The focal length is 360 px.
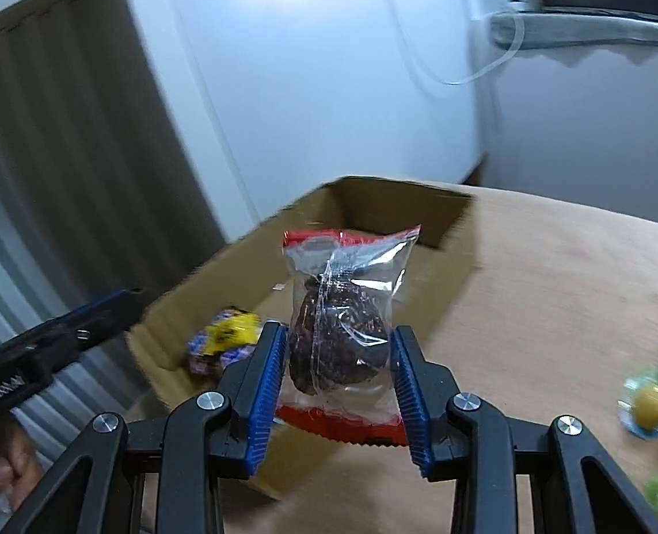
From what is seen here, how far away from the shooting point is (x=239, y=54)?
28.1 centimetres

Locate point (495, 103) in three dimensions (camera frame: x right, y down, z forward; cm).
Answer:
(37.0, -35.8, 66.4)

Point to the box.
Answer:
[453, 221]

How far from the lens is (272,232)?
332 mm

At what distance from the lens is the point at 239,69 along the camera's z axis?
28.7cm

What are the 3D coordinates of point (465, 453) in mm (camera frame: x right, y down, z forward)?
(29, 40, 64)

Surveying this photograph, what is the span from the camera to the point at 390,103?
46.1 cm

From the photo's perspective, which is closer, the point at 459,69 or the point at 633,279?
the point at 633,279

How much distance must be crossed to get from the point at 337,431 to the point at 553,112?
76.5 centimetres

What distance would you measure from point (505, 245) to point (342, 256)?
0.247 m

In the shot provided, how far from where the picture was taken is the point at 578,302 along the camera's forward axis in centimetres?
22.4

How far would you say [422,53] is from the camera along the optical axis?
1.606 ft

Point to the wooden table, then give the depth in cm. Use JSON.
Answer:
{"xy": [562, 284], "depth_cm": 24.3}

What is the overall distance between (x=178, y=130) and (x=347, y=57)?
0.240m

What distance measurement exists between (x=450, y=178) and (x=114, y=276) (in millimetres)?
601

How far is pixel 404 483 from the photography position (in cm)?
16.9

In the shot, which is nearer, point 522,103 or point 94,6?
point 94,6

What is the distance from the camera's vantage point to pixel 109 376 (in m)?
0.392
